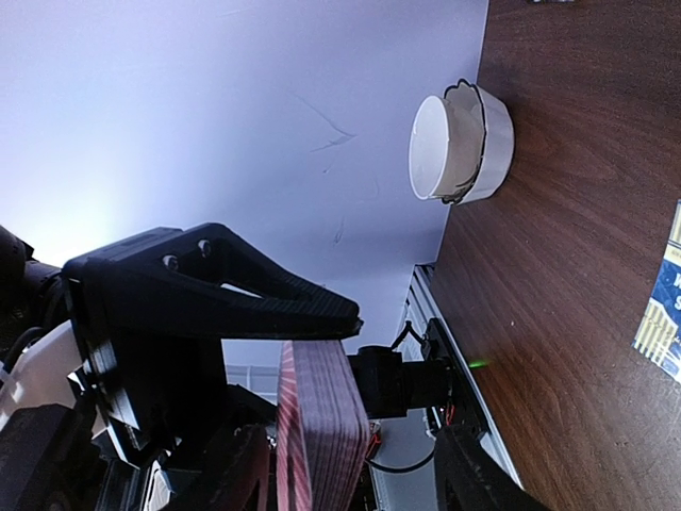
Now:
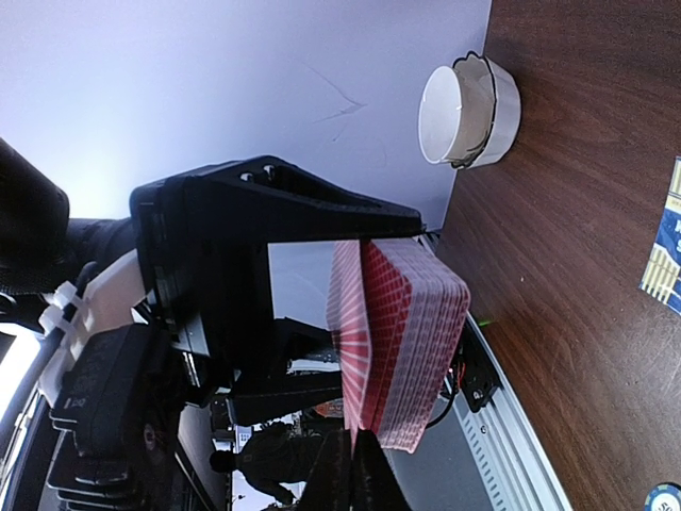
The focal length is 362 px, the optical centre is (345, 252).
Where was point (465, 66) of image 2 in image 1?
[456, 95]
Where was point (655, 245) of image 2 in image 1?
[652, 300]
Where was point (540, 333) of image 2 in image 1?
[528, 381]
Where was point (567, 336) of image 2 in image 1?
[556, 388]
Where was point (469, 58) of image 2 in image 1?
[460, 86]
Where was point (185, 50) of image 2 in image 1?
[173, 80]
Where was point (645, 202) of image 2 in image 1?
[643, 249]
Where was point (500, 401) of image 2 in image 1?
[488, 447]
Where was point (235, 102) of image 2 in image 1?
[223, 133]
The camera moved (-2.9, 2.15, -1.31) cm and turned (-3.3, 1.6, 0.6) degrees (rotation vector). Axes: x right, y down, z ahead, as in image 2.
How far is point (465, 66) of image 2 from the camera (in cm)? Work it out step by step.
Same point in image 1: (456, 95)
Lens distortion: too large to triangulate
Estimated depth ≈ 37.1 cm
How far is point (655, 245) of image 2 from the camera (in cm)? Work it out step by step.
Same point in image 1: (652, 300)
Lens distortion: too large to triangulate
Estimated depth ≈ 17.3 cm
